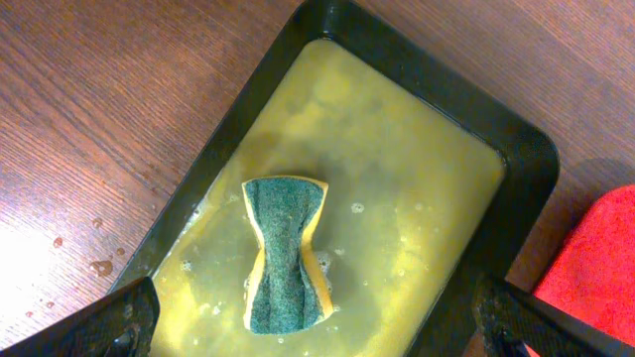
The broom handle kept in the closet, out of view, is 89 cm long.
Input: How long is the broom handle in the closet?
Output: The broom handle is 89 cm long.
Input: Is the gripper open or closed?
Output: It is open.
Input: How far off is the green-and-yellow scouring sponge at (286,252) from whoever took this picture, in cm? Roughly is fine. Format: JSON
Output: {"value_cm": 19}
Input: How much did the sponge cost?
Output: I can't tell the sponge's price from the photo.
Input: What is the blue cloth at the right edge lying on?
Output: The cloth at the right edge is red, not blue, and it is lying on the wooden table.
